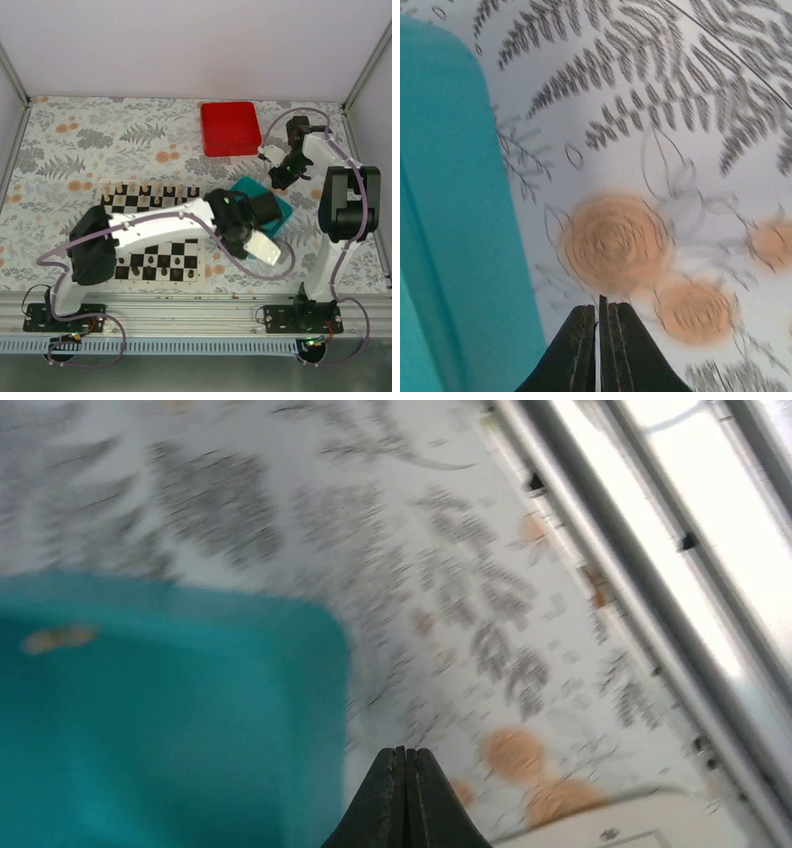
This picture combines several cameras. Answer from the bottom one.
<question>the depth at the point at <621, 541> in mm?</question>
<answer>About 152 millimeters.</answer>
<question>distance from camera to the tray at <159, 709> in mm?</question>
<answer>About 228 millimeters.</answer>
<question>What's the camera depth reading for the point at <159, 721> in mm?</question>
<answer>About 231 millimeters.</answer>
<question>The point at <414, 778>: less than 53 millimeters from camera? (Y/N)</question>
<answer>N.</answer>
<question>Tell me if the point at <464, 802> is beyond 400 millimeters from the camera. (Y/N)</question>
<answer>N.</answer>
